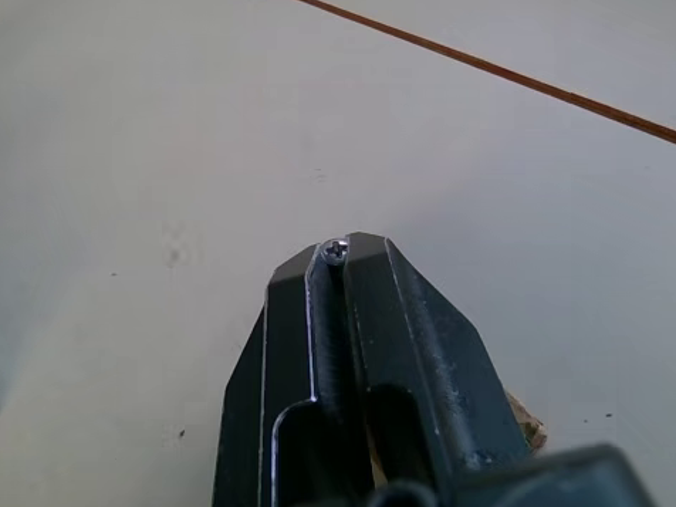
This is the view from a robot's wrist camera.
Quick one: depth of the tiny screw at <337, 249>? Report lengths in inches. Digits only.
3.5
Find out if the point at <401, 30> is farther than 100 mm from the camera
yes
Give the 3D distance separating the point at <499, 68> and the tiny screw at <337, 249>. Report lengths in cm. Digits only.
10.4
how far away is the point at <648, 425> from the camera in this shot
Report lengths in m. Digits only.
0.106
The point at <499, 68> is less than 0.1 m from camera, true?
no
